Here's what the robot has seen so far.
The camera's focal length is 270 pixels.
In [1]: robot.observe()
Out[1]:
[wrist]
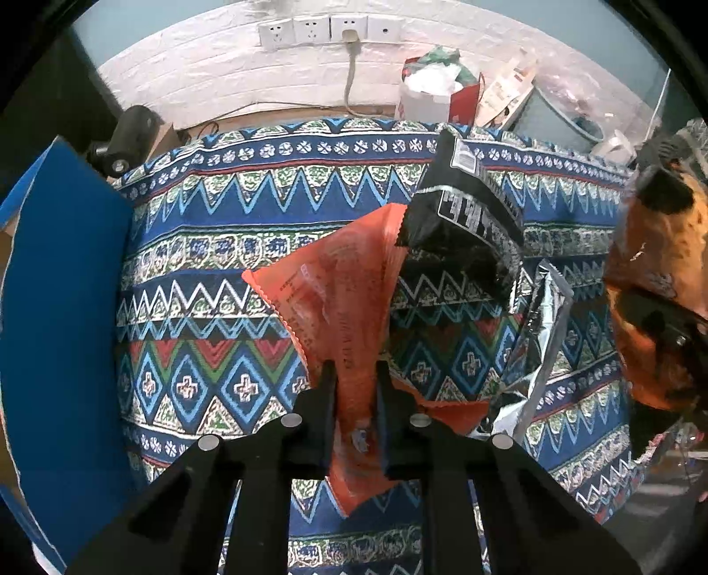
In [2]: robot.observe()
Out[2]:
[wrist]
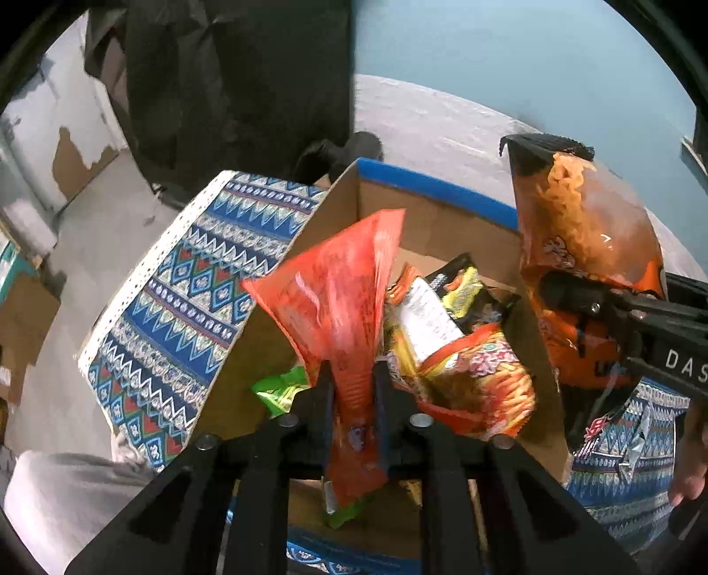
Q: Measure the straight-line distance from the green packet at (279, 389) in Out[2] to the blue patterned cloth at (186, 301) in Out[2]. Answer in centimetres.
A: ~19.5 cm
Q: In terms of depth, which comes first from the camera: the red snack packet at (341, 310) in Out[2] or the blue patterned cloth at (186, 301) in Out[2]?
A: The red snack packet
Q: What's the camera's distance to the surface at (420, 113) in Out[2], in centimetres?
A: ~65.6 cm
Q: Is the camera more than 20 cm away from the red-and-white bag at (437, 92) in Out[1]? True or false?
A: True
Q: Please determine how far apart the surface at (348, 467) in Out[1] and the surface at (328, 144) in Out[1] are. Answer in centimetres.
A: ~20.5 cm
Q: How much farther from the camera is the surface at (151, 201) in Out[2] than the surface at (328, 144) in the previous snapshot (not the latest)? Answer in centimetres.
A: 78.3 cm
